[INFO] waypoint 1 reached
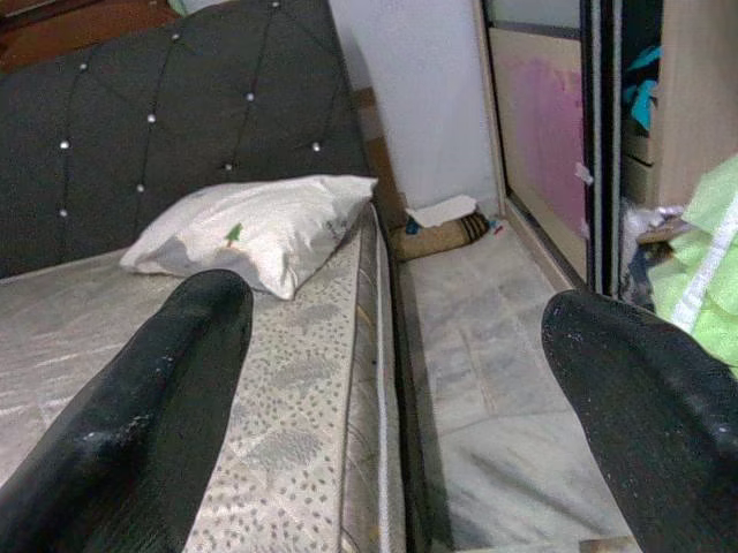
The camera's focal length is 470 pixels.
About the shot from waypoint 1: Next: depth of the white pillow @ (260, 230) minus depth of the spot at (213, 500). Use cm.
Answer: 41.2 cm
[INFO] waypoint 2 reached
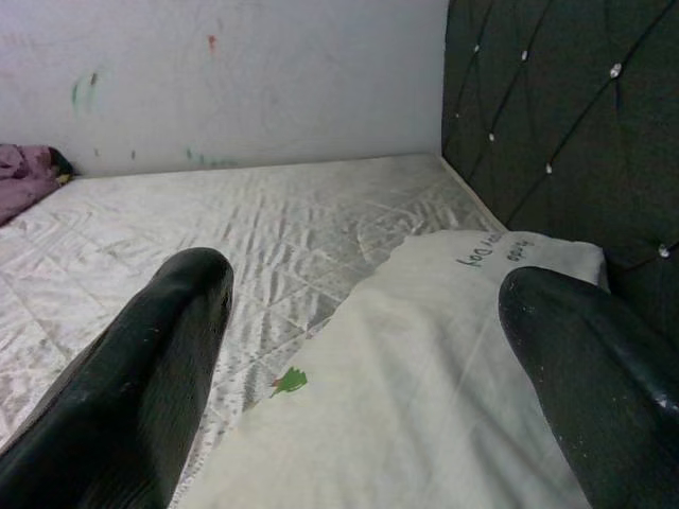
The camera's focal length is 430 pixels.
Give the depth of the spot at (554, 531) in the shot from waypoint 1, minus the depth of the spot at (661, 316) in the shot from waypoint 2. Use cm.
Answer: 30.9 cm
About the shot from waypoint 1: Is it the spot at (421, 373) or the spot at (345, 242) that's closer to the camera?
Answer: the spot at (345, 242)
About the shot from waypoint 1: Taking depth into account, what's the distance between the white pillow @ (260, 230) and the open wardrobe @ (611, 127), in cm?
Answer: 75.1 cm
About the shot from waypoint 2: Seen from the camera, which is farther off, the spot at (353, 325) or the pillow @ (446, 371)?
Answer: the spot at (353, 325)
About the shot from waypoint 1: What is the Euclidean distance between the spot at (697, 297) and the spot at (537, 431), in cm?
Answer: 43.2 cm
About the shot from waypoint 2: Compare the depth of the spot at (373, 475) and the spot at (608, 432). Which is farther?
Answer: the spot at (373, 475)
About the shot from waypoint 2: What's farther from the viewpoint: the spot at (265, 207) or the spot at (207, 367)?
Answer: the spot at (265, 207)
